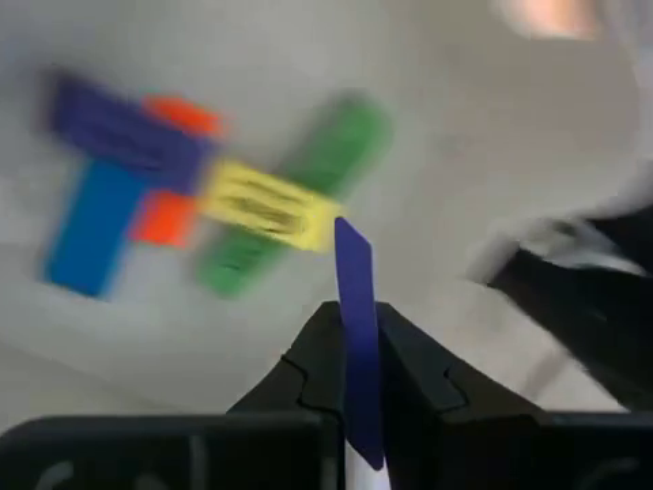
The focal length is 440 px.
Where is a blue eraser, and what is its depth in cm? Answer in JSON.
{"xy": [93, 238], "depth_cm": 15.6}
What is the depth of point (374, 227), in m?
0.203
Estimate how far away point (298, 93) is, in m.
0.166
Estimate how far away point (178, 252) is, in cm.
17.1
